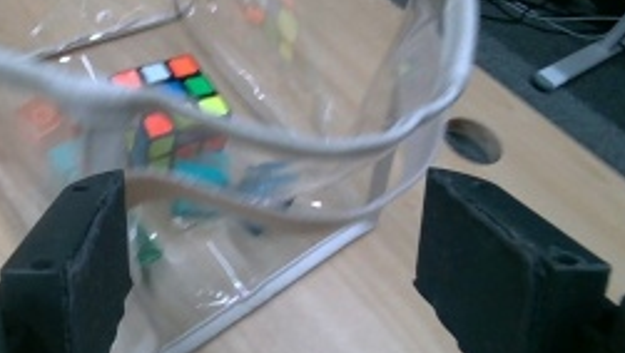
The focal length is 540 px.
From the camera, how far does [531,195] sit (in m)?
0.437

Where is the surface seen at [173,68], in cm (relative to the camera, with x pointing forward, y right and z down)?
(32.6, -8.7, -6.7)

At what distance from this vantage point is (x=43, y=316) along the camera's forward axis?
6.3cm

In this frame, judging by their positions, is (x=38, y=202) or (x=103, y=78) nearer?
(x=38, y=202)

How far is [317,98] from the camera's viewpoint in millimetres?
434

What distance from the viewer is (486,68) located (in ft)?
5.672

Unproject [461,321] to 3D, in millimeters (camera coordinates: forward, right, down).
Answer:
(90, 23, 23)

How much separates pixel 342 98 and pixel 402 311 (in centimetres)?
18.0

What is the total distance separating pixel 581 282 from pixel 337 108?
0.367 metres

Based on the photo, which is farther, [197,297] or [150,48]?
[150,48]

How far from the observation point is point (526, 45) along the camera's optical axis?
6.129 ft

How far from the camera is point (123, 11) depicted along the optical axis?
0.434 m

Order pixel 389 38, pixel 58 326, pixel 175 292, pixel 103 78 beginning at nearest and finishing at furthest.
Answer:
pixel 58 326, pixel 175 292, pixel 103 78, pixel 389 38

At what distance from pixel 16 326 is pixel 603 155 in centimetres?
175.9

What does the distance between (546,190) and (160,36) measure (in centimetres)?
32.5

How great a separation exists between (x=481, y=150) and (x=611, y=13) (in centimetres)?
193.5

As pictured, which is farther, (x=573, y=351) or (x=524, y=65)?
(x=524, y=65)

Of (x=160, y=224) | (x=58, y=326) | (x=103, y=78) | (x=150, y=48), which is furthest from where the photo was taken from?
(x=150, y=48)

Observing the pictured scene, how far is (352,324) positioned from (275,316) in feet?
0.151

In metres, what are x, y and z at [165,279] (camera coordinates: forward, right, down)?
(0.302, -0.084, 0.059)

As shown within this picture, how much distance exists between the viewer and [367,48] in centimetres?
49.3

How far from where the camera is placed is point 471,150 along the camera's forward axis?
449 mm

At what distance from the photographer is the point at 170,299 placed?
0.972 ft
